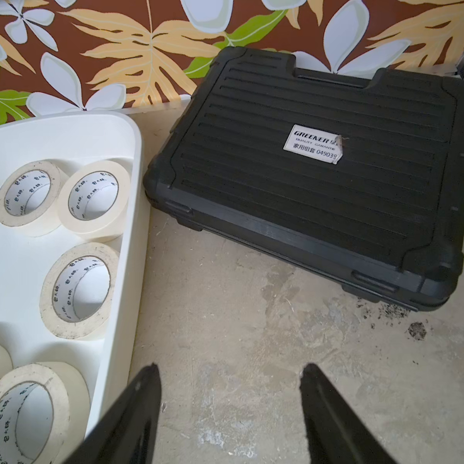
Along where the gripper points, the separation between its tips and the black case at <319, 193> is 21.8 centimetres.
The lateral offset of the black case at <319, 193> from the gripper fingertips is 10.2 centimetres right.
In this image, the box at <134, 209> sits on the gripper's left.
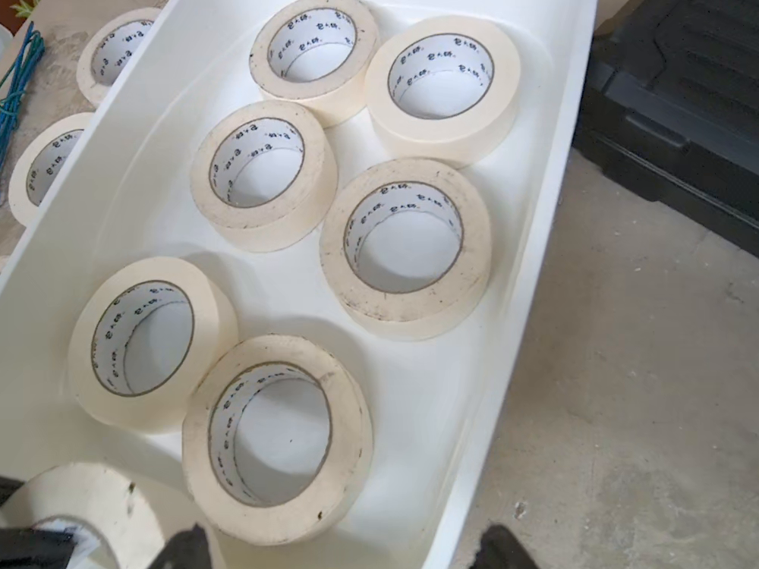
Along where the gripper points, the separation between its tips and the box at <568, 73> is 25.8 centimetres.
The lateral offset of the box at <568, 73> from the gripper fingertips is 13.5 centimetres right.
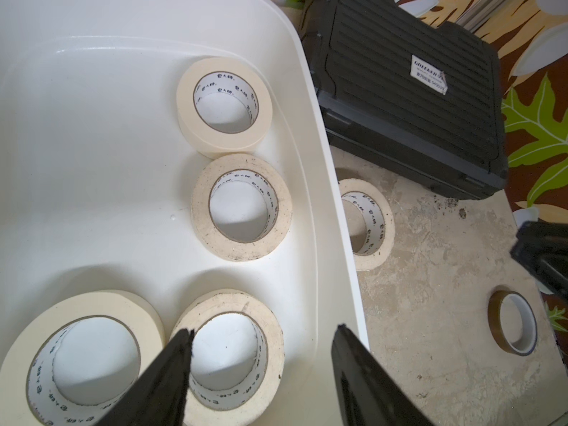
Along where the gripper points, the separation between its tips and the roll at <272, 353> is 9.5 centimetres.
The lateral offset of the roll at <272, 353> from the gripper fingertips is 0.5 centimetres right.
